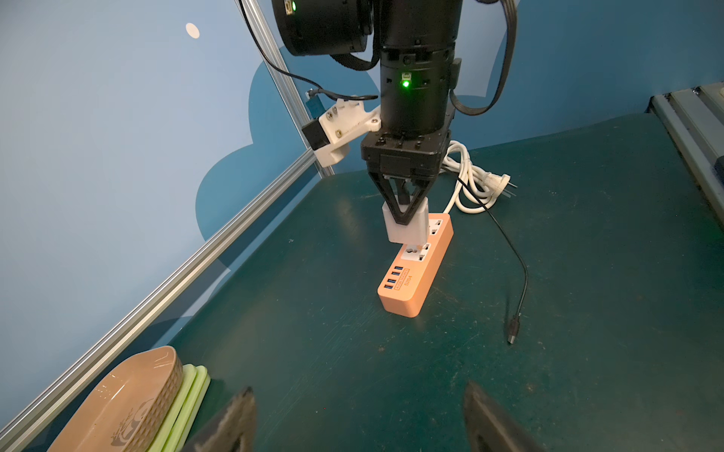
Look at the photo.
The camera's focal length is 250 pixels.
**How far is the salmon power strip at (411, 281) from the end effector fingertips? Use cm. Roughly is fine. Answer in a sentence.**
The gap from the gripper tips to the salmon power strip at (411, 281) is around 22 centimetres.

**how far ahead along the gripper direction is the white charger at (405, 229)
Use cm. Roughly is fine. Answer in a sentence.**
The along-axis distance from the fingertips to the white charger at (405, 229) works out to 22 centimetres.

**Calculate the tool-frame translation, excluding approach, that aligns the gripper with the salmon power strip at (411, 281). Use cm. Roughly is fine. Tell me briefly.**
You'd move 6 centimetres to the right and 9 centimetres down.

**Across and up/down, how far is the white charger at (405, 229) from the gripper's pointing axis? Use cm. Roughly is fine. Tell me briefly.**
You'd move 6 centimetres to the right and 4 centimetres down.

